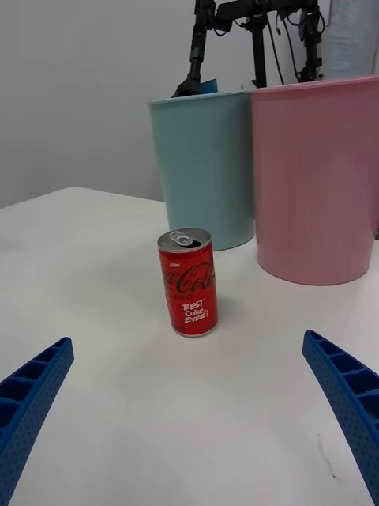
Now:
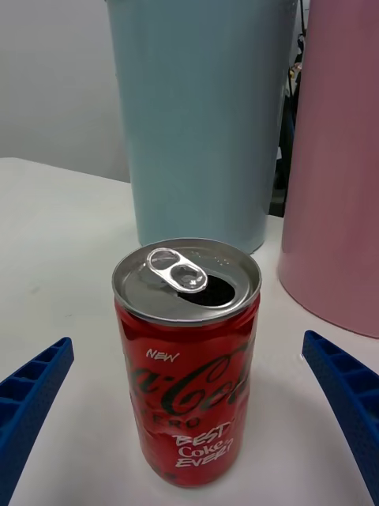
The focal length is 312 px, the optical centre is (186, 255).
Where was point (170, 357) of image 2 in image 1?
[177, 265]
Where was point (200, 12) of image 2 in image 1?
[196, 117]
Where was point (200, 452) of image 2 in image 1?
[194, 313]
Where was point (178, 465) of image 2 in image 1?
[185, 321]
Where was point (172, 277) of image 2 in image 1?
[179, 241]
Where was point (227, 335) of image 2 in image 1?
[196, 257]
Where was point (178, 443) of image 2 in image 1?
[184, 308]
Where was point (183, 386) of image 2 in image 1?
[183, 278]
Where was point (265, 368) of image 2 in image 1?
[236, 298]
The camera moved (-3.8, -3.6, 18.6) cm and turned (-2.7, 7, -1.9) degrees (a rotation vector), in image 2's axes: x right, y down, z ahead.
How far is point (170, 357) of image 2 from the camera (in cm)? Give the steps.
Match in image 1: (177, 265)
Lens distortion: small
With the camera's turn undone = (177, 265) rotated by (2.7, -7, 1.9) degrees = (138, 249)
Disparity in y = 249 - 357 = -108 px
Pixels from centre = 249 - 255 = -6 px
Depth = (focal length · move down - pixels from centre · move ahead) / disparity = (312 · (-3.6) - (-6) · 18.6) / (-108) = (-1123.2 - (-111.6)) / (-108) = -1011.6 / (-108) = 9.4 cm
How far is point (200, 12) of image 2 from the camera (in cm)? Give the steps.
Match in image 1: (196, 117)
Lens distortion: too large to triangulate
Depth by eye ≈ 20.1 cm
